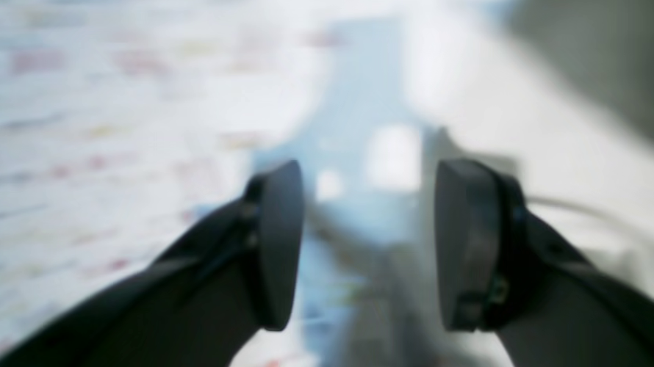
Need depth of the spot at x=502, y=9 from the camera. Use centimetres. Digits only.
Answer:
14.9
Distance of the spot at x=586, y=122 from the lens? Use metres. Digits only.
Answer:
0.142
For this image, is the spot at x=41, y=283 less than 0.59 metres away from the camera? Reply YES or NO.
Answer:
YES
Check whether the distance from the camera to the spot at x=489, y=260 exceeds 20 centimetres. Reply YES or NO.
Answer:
NO
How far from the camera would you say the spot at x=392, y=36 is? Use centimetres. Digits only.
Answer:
16.4
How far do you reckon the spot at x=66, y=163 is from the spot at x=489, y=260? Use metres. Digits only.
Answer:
0.226
